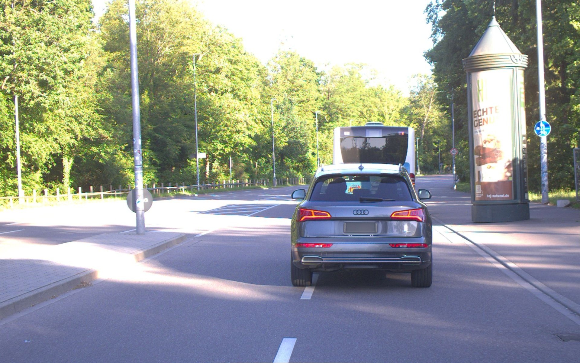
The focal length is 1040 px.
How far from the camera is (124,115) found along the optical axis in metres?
71.0

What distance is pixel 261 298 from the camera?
13.2 meters

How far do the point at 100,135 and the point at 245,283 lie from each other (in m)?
55.2

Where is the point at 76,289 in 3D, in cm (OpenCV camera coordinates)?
(-277, 144, 1353)

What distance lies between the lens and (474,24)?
195 feet

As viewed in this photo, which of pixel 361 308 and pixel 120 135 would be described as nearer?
pixel 361 308

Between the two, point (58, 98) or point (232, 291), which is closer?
point (232, 291)

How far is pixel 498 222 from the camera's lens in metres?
27.2

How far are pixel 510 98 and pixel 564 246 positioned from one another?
8.18 meters

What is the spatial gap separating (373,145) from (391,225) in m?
18.6

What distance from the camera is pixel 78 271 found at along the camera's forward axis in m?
15.5

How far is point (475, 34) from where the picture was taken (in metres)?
60.1

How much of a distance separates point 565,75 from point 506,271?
35235 millimetres

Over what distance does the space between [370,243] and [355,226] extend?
0.29 metres

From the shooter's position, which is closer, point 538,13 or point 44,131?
point 538,13

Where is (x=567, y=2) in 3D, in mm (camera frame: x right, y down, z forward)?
(11325, -7061, 41940)

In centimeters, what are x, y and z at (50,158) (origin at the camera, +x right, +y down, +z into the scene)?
(-1436, -115, 6251)

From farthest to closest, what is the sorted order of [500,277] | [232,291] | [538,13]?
[538,13]
[500,277]
[232,291]

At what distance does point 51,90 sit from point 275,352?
54.0 m

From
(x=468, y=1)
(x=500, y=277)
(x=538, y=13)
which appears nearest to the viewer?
(x=500, y=277)

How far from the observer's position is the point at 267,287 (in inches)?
567

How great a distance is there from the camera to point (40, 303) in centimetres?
1195

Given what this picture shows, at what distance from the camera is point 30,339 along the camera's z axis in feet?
32.1
